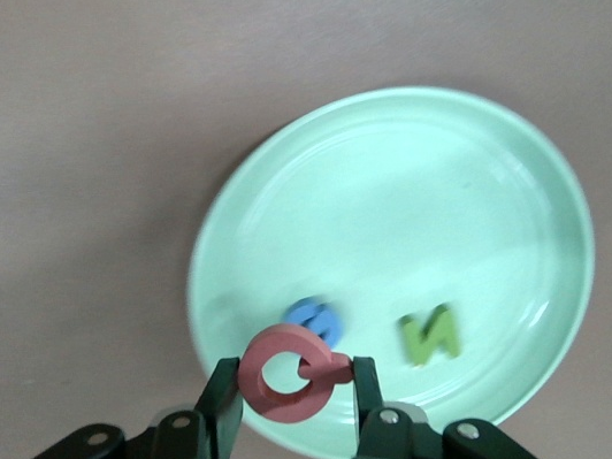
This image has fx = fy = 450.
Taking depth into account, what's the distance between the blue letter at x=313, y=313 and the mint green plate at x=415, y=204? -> About 7.7 centimetres.
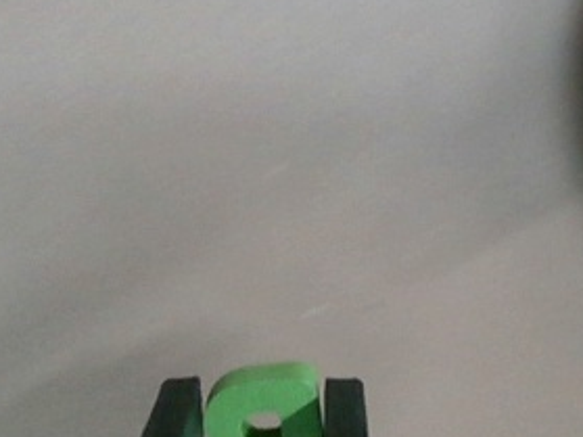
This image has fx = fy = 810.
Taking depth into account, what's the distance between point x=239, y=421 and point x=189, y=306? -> About 9.7 centimetres.
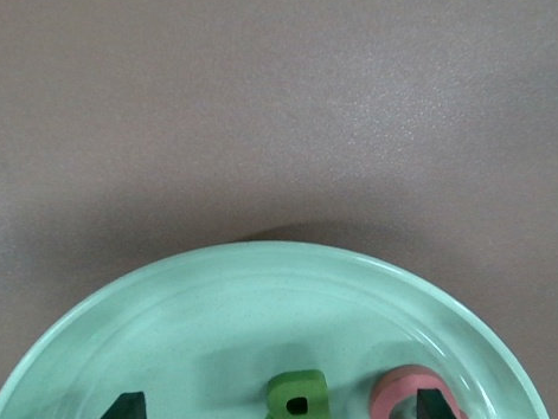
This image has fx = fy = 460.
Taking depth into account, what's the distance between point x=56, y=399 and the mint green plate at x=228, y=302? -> About 6.7 centimetres.
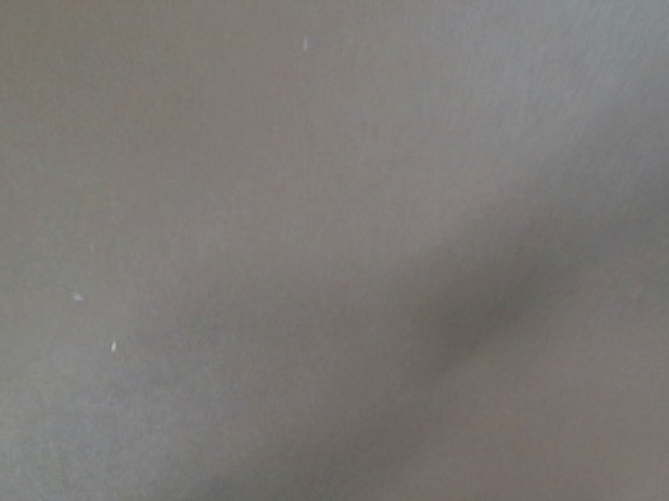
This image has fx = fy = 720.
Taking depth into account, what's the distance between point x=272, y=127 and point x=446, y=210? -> About 6.3 centimetres.
